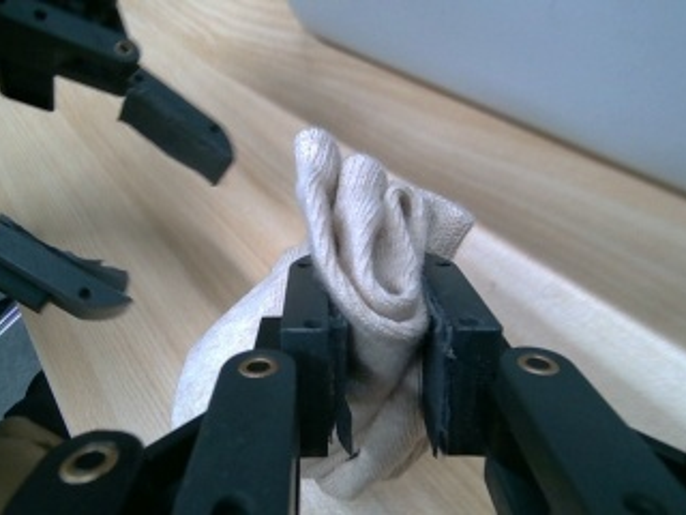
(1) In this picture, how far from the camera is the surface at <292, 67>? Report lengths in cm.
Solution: Looks like 25.9 cm.
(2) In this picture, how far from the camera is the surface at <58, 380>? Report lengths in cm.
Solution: Looks like 20.9 cm.
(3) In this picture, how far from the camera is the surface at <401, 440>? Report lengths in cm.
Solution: Looks like 9.1 cm.
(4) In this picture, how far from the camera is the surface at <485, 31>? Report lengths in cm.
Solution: Looks like 15.5 cm.
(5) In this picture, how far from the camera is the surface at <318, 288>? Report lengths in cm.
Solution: Looks like 8.4 cm.
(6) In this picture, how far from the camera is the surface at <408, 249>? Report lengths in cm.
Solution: Looks like 9.1 cm.
